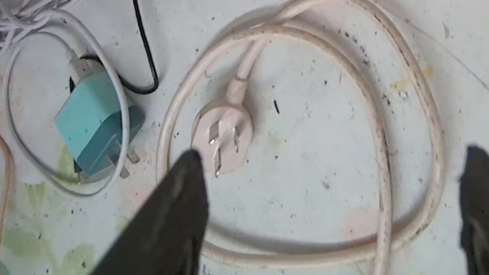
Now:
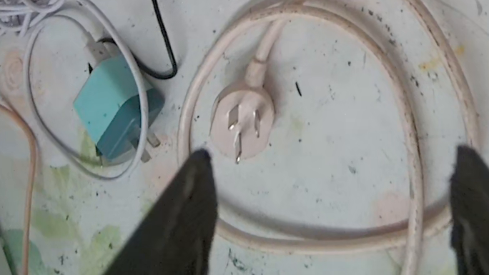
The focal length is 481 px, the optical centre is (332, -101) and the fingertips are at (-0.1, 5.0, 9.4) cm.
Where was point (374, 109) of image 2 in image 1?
[348, 127]
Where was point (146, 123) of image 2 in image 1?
[127, 139]
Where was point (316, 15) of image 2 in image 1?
[295, 36]
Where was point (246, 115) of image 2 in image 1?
[226, 131]
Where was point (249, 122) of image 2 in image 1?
[228, 138]
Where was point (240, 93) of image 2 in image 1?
[221, 110]
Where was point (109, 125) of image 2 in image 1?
[90, 141]
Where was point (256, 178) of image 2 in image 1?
[232, 194]
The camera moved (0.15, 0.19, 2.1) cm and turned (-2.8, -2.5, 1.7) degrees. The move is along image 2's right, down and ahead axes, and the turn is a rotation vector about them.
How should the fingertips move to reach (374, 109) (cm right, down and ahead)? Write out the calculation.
Same point in image 1: (348, 127)
Lens distortion: small, but non-square pixels can throw off triangulation
Depth ≈ 26.2 cm
Right of the camera ≈ 2.3 cm
Down from the camera ≈ 10.7 cm
From the fingertips = (right, down, depth) - fingertips = (2.3, 10.7, 26.2) - (-0.1, 5.0, 9.4) = (2.4, 5.7, 16.8) cm
Between the fingers? no
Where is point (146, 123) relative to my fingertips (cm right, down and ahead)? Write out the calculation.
Same point in image 1: (127, 139)
Lens distortion: small, but non-square pixels can throw off triangulation
Depth ≈ 29.3 cm
Right of the camera ≈ -11.3 cm
Down from the camera ≈ 12.7 cm
From the fingertips = (right, down, depth) - fingertips = (-11.3, 12.7, 29.3) - (-0.1, 5.0, 9.4) = (-11.2, 7.7, 19.9) cm
Between the fingers? no
